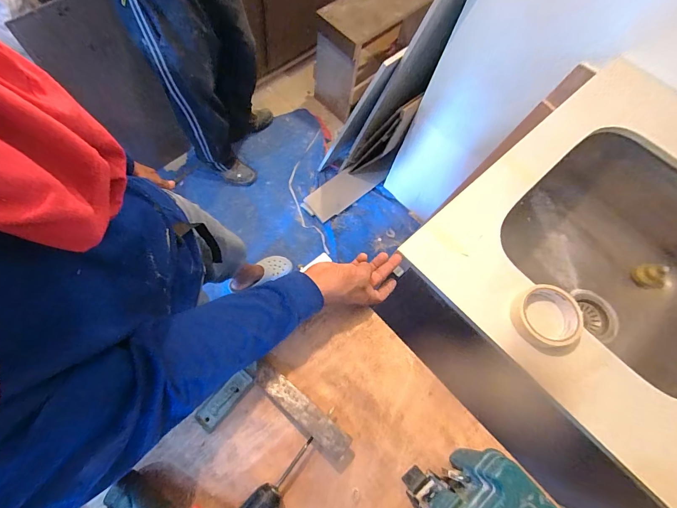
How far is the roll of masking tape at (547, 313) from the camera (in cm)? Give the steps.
Endpoints: (510, 317), (583, 317)
Actual span ≈ 10.8 cm
Span in pixels = 583 - 510 = 73 px
Focal length ≈ 330 px
Depth = focal length · actual span / span in pixels = 330 · 10.8 / 73 = 48.8 cm
